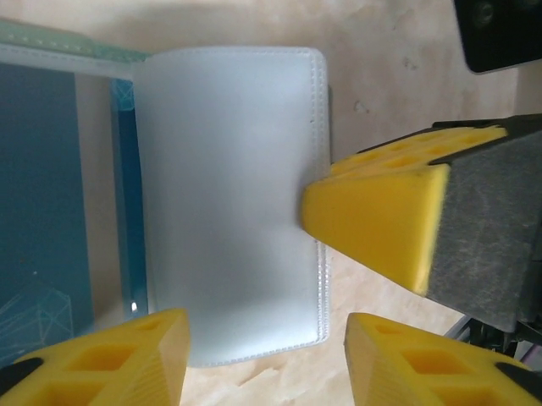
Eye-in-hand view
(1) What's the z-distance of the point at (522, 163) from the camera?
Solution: 84 mm
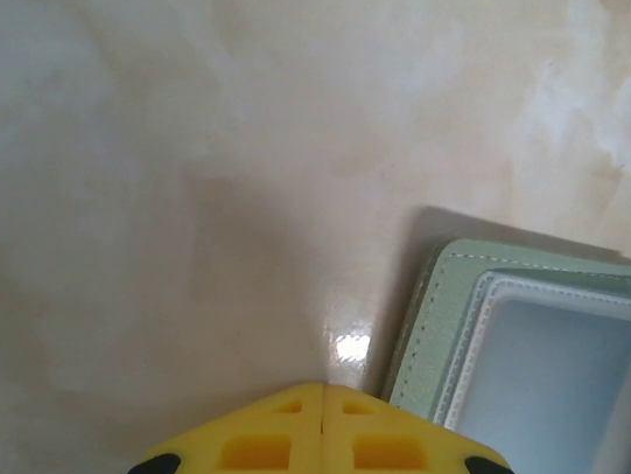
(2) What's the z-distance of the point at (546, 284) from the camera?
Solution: 100 mm
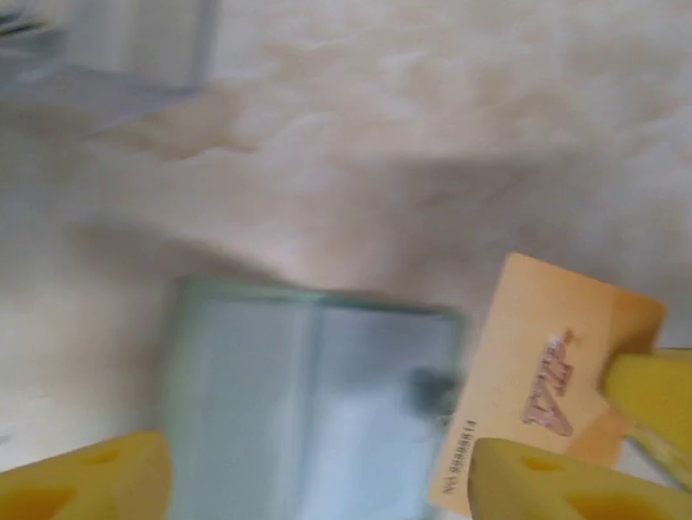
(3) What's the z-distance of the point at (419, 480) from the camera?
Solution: 240 mm
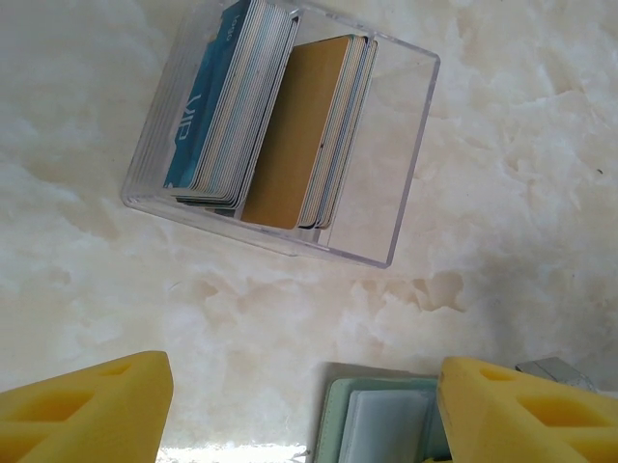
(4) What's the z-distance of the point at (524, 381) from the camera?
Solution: 76 mm
